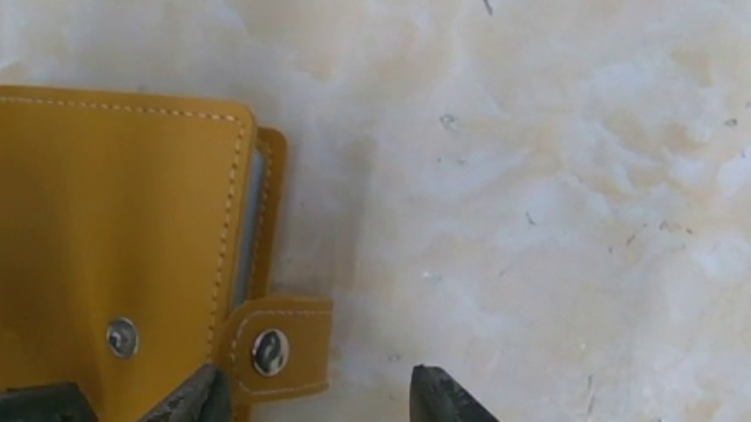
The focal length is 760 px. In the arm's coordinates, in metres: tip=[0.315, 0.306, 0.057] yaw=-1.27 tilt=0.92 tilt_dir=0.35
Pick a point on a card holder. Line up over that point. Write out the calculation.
Card holder: at (128, 190)
Where the gripper would land: (332, 369)
Gap right in the picture ≈ -0.040 m
Gap up in the picture ≈ 0.039 m
Picture right, in the arm's axes = (cos(yaw), sin(yaw)) = (cos(-1.27), sin(-1.27)) = (0.296, -0.955)
Picture up, in the arm's axes = (-sin(yaw), cos(yaw)) = (0.955, 0.296)
Move = gap right · picture right + gap up · picture up = -0.040 · (0.296, -0.955) + 0.039 · (0.955, 0.296) = (0.025, 0.050) m
New position = tip + move = (0.315, 0.306) + (0.025, 0.050) = (0.340, 0.356) m
Length of the move = √(0.025² + 0.050²) = 0.056 m
Lined up to begin with (within 0.02 m)? 0.056 ≥ 0.02, so no
